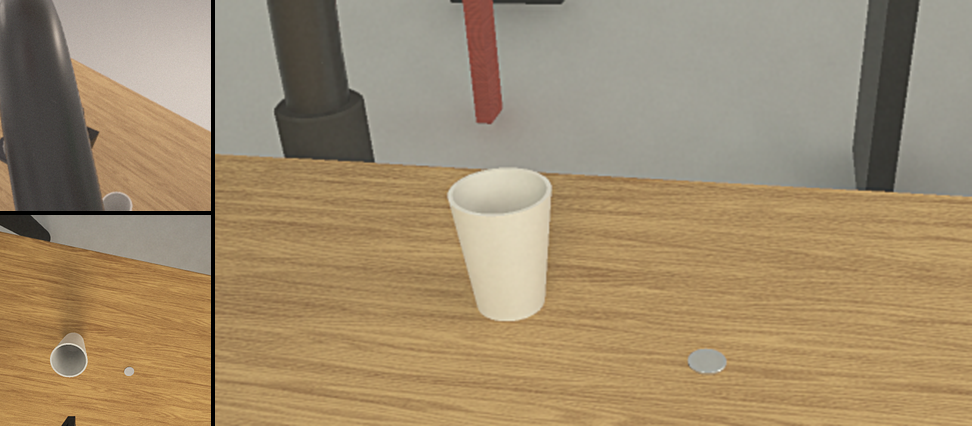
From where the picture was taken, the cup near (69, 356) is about 39.0 cm away.
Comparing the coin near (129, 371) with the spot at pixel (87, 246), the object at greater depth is the spot at pixel (87, 246).
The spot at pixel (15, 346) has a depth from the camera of 40.1 cm.
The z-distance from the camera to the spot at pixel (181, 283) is 39.4 cm.
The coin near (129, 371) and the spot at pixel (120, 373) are 2.3 cm apart.
